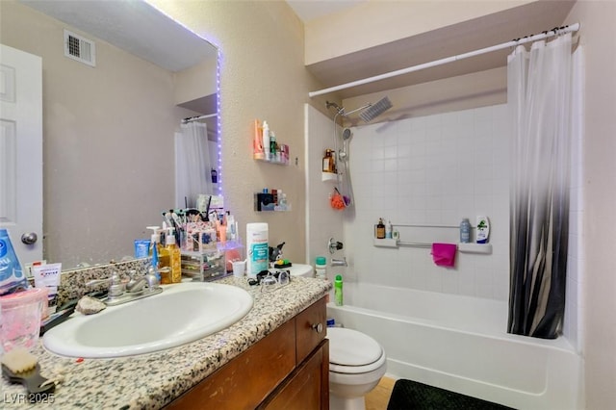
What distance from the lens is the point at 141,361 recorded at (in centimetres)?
46

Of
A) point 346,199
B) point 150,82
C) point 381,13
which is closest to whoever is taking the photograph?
point 150,82

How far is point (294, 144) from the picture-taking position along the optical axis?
6.17 feet

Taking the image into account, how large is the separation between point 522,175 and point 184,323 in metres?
1.83

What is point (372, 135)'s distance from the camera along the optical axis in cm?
257

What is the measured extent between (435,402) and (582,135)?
161 cm

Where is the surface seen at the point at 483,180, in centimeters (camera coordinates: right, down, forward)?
(143, -20, 213)

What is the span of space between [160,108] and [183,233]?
19.4 inches

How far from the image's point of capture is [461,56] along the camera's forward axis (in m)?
1.53

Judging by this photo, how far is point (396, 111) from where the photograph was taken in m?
2.46

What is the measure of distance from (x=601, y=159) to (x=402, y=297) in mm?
1633

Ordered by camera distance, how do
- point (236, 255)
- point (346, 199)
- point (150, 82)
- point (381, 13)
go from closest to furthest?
point (150, 82)
point (236, 255)
point (381, 13)
point (346, 199)

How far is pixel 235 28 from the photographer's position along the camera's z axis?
1372 millimetres

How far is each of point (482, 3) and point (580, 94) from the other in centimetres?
71

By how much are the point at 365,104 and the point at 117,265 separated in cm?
240

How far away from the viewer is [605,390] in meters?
1.08

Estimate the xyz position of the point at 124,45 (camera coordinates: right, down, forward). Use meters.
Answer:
(-0.63, -0.55, 0.90)

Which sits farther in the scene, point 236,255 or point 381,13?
point 381,13

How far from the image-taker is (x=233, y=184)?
1.35 m

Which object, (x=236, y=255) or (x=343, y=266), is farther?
(x=343, y=266)

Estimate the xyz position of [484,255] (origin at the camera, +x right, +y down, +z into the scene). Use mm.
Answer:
(1428, 409, 2121)

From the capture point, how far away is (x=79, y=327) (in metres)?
0.58

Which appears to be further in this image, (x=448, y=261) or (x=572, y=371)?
(x=448, y=261)
